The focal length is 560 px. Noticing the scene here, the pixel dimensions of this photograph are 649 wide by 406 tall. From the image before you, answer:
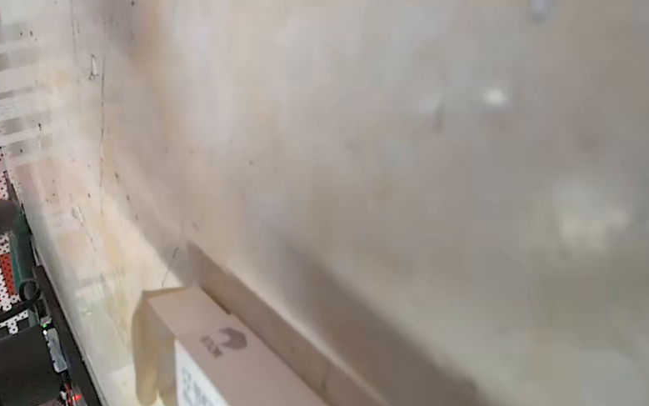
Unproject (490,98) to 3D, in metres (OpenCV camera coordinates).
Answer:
(0.015, -0.009, 0.058)

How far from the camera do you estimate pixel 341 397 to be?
0.319 feet

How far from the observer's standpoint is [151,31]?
0.12m

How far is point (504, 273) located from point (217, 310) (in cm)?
7.8

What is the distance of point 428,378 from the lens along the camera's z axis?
0.08 m

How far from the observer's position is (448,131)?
6.3 centimetres

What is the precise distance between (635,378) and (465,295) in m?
0.02

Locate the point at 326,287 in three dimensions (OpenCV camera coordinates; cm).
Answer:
(-0.1, 1.2, 9.1)

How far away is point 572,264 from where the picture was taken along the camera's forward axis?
0.186 feet

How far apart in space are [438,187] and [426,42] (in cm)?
1.5

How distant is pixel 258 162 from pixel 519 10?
53 mm

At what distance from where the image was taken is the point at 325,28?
0.07 m

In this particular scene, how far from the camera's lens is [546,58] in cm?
5.2

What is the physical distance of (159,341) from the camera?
0.411ft

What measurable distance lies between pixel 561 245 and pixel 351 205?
29mm

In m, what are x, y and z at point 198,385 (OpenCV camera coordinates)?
(-0.025, 0.033, 0.109)

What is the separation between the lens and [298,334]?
0.10 m

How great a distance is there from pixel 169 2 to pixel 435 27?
6.7 cm
